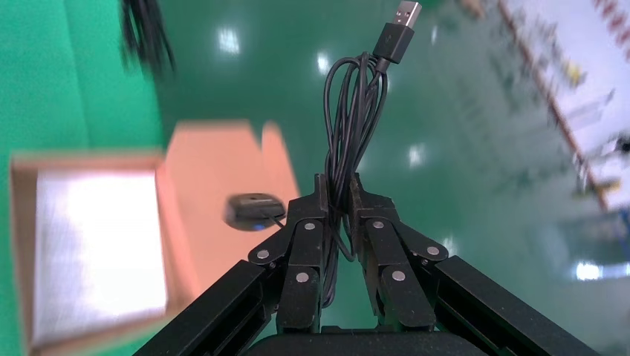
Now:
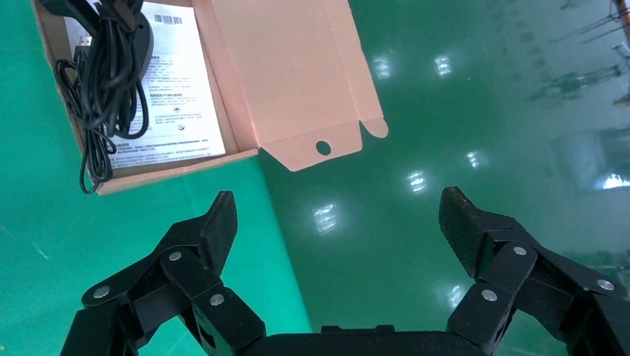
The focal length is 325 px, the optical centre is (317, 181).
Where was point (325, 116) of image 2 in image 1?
hidden
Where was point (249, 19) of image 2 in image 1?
[225, 145]
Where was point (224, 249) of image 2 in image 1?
on the gripper
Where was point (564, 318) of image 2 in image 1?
on the gripper
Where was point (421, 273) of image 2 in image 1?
out of view
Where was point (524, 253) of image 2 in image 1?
on the gripper
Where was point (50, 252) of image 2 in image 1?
out of view
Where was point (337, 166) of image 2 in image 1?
hidden
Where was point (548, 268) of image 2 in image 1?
on the gripper
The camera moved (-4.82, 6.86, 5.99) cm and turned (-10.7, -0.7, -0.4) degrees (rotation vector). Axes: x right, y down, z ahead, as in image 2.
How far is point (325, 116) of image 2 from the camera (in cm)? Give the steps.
Same point in image 1: hidden, so can't triangulate
Depth by eye: about 49.2 cm
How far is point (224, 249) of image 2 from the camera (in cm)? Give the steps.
Same point in image 1: it moves with the camera, so can't triangulate
Depth by eye: about 12.8 cm
